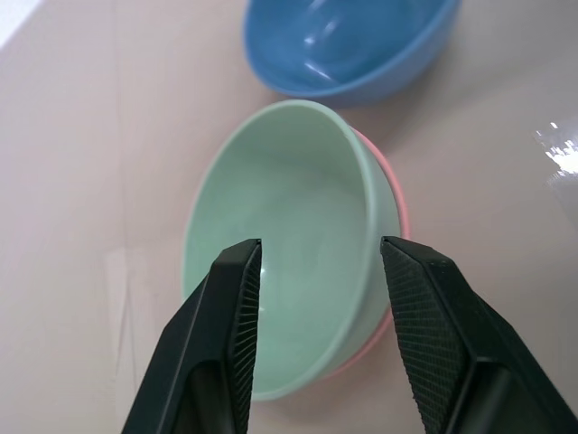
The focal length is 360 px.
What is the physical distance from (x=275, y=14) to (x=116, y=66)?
29.2 centimetres

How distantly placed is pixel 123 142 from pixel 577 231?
0.413 metres

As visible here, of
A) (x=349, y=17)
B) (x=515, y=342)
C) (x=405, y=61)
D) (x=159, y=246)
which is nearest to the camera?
(x=515, y=342)

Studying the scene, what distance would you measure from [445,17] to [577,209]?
113 millimetres

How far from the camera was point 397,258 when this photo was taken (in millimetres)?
88

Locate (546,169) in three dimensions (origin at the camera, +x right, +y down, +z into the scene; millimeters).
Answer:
(130, -25, 178)

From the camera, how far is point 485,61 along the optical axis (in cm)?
20.3

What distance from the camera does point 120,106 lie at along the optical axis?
1.394ft

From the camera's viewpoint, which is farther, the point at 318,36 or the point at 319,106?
the point at 318,36

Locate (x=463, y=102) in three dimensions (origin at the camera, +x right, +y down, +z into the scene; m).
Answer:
(0.101, -0.067, 0.205)

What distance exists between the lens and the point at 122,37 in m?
0.464

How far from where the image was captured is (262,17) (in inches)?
10.11

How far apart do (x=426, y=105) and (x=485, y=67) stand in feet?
0.120

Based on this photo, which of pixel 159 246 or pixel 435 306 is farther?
pixel 159 246

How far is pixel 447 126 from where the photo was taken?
207 mm

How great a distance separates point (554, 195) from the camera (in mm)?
174

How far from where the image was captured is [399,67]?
7.26 inches

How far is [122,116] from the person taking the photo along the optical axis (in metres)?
0.417

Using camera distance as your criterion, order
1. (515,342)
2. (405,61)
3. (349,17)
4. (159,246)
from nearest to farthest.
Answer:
(515,342)
(405,61)
(349,17)
(159,246)

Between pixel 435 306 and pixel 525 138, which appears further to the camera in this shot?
pixel 525 138

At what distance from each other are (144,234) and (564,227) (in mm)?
326

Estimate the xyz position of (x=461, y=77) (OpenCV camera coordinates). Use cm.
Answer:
(10.1, -8.3, 20.8)

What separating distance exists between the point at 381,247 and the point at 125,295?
31.1 centimetres
